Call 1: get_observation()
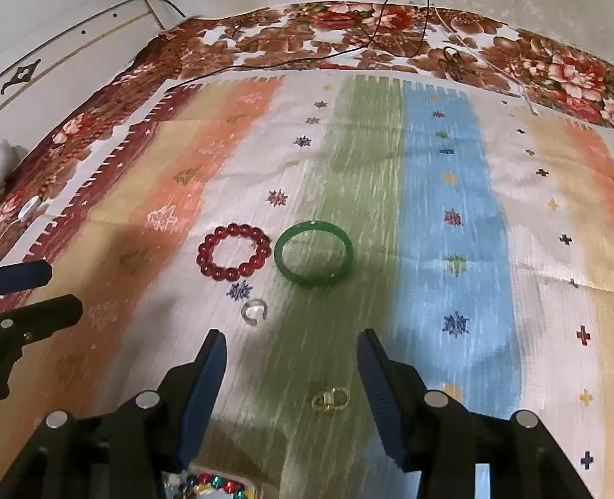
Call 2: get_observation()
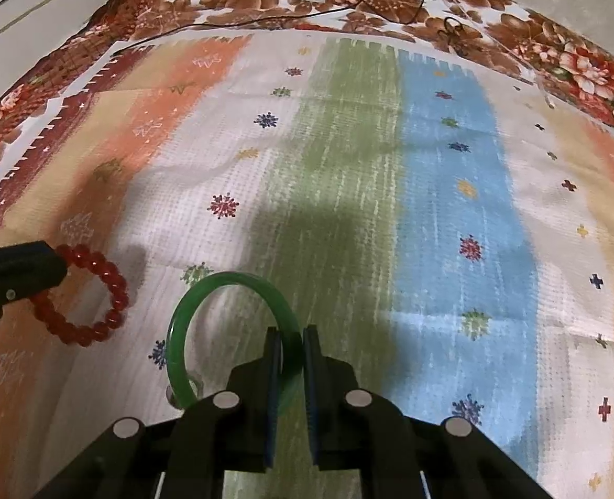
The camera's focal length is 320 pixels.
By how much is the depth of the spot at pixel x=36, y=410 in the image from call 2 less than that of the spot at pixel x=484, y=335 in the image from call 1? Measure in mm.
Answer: 87
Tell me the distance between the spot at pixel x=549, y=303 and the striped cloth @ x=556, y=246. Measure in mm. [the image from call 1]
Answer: 77
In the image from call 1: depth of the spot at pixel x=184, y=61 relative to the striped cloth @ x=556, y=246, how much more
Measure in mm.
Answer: 435
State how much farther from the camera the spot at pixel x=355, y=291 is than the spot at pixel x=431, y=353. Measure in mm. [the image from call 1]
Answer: 43
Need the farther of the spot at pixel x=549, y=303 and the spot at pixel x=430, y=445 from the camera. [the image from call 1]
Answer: spot at pixel x=549, y=303
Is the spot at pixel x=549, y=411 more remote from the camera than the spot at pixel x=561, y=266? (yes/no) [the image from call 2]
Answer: No.
